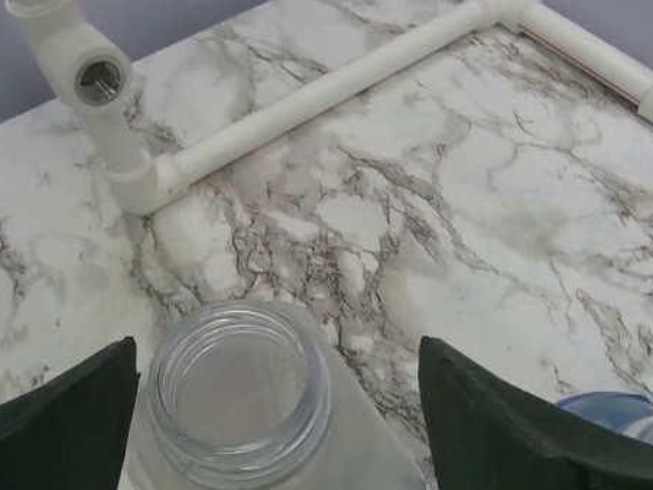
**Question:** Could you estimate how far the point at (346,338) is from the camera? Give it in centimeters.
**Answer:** ~36.3 cm.

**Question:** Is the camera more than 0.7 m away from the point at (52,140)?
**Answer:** No.

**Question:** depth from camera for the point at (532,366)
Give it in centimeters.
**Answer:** ~35.0 cm.

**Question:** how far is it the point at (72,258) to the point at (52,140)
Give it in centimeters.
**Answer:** ~12.7 cm.

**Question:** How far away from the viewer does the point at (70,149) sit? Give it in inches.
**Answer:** ~18.3 in.

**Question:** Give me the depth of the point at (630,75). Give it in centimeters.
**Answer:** ~45.8 cm.

